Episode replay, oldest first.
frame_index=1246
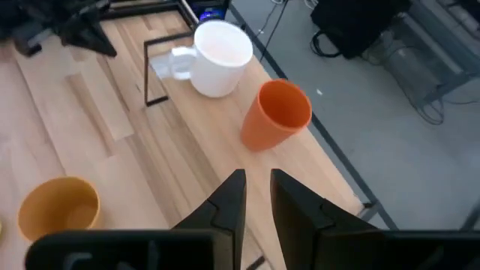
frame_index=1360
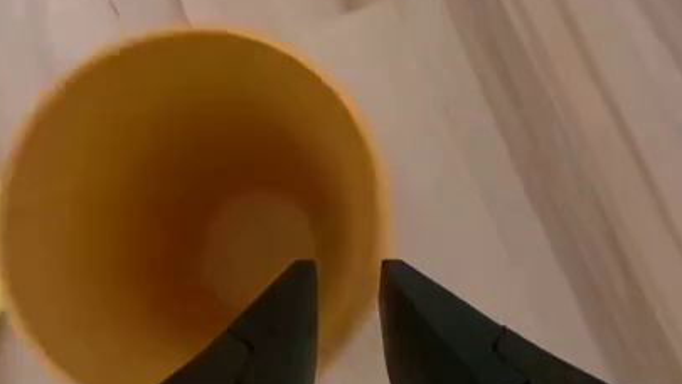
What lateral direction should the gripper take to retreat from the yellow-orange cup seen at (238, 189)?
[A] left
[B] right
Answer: [B]
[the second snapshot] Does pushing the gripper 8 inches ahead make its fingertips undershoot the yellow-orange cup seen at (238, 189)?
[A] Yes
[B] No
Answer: [B]
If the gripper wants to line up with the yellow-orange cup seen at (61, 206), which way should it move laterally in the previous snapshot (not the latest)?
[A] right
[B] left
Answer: [B]
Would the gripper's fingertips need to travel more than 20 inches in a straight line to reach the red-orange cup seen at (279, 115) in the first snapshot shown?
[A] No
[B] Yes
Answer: [A]
